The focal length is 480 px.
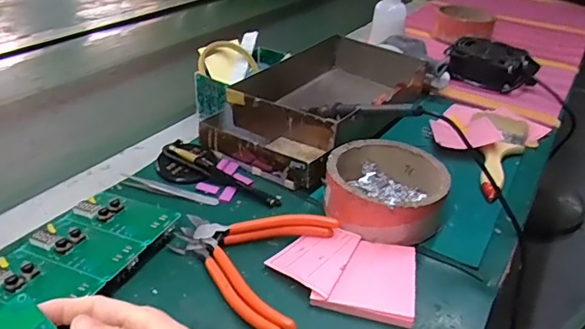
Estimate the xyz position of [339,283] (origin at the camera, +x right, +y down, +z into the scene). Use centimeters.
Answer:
(4.1, 10.2, 41.2)

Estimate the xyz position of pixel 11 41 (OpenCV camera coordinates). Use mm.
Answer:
(-515, -225, 881)

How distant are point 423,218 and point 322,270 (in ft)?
0.362

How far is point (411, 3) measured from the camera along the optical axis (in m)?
1.193

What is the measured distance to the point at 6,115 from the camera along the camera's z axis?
652 mm

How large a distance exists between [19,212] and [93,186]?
0.075 m

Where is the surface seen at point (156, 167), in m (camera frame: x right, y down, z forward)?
(-0.155, 0.004, 0.548)

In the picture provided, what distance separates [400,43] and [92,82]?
0.486 meters

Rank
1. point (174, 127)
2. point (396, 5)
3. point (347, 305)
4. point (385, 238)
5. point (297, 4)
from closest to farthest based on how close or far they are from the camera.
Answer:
point (347, 305)
point (385, 238)
point (174, 127)
point (396, 5)
point (297, 4)

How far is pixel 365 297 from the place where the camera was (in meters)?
0.403

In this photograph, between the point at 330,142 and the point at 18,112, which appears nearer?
the point at 330,142

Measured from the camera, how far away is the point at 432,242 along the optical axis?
1.565ft

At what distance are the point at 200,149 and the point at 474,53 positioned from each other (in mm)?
496

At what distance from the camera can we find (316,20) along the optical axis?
1.458 metres

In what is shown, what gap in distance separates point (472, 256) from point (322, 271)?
15.0cm

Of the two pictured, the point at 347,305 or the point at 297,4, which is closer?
the point at 347,305

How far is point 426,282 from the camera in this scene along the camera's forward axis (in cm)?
43.1

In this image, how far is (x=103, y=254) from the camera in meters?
0.416

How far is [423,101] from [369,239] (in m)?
0.347

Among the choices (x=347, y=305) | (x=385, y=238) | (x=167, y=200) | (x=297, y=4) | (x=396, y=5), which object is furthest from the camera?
(x=297, y=4)

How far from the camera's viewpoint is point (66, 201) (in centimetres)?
49.8

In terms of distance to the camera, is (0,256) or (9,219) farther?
(9,219)

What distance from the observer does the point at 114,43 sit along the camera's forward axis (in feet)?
2.966
